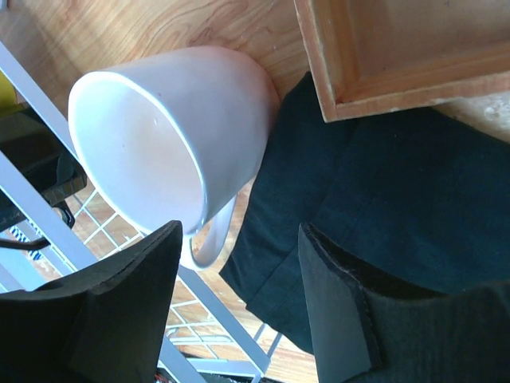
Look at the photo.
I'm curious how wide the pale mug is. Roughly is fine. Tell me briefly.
96 mm
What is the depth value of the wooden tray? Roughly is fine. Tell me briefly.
Somewhere near 147 mm.
